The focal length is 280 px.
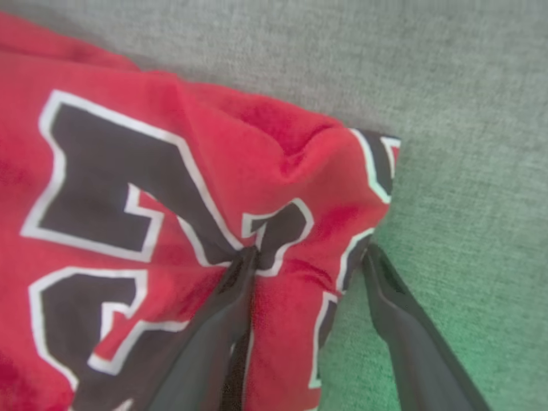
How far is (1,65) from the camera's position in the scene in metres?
0.089

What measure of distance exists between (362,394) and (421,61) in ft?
0.378

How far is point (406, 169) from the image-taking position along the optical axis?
85 millimetres

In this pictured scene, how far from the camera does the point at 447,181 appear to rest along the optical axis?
8.3 cm

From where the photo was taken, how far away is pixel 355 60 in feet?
0.280

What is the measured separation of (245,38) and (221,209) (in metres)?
0.056

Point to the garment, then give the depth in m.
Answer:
[110, 170], 0.088 m

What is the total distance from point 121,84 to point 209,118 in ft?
0.095

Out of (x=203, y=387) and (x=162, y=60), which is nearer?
(x=203, y=387)

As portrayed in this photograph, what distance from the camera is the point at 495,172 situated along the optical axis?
8.0 cm

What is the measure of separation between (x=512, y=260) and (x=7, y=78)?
0.167m

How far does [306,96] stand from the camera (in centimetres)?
8.9

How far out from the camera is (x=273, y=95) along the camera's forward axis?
0.091 metres

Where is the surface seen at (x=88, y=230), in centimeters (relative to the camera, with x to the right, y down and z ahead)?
(-5.7, 0.8, 9.2)

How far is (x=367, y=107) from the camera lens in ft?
0.282

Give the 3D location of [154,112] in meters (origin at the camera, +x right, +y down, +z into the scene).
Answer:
(-0.033, -0.026, 0.082)

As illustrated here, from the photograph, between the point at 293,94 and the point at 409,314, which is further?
the point at 293,94

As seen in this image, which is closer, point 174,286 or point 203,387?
point 203,387
